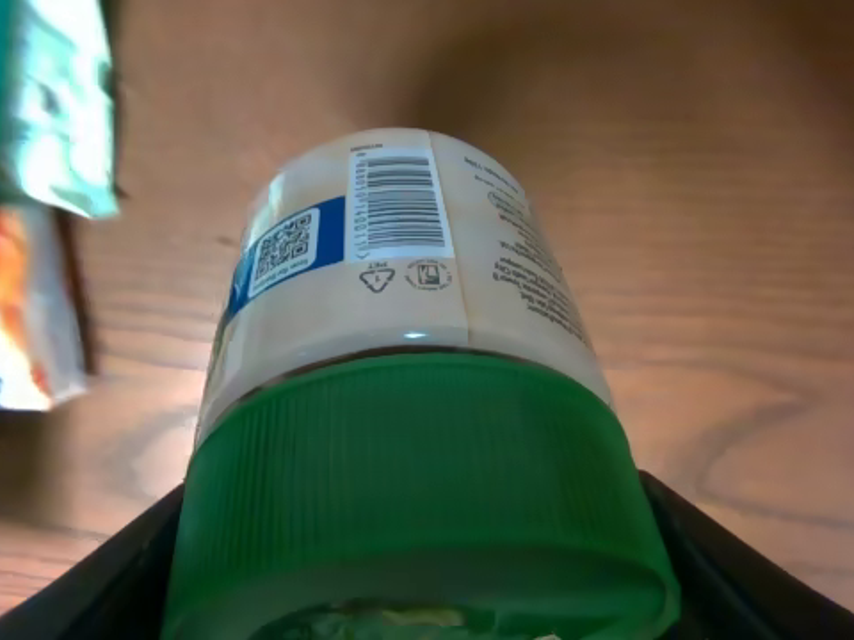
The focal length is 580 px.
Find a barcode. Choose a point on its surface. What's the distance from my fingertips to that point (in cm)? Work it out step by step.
Where the fingertips would meet: at (404, 529), depth: about 9.5 cm
Barcode: at (397, 216), depth: about 8.5 cm
Forward = object depth - fingertip depth = 8.5 - 9.5 = -1.0 cm
Right of the fingertips: about -0.1 cm
Down from the fingertips: about -5.0 cm
Distance = sqrt(forward^2 + right^2 + down^2) = sqrt((-1.0)^2 + (-0.1)^2 + (-5.0)^2) = 5.1 cm
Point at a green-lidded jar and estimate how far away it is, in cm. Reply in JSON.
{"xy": [417, 507], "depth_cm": 5.7}
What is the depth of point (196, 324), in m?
0.228
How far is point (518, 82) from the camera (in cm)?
20.6
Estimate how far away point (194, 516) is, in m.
0.067
